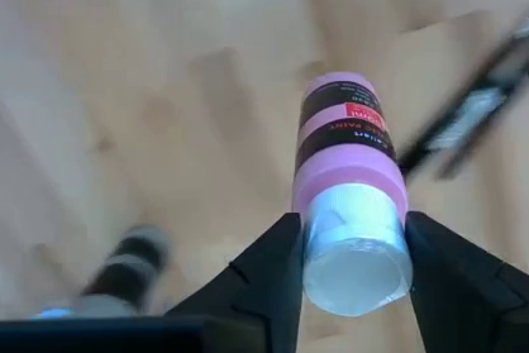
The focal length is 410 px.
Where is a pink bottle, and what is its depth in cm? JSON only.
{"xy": [348, 196], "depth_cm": 10.0}
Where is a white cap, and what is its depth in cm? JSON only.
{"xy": [357, 266], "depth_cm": 9.2}
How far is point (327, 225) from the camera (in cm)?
9.5
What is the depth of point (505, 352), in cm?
6.2
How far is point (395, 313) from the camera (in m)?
0.295
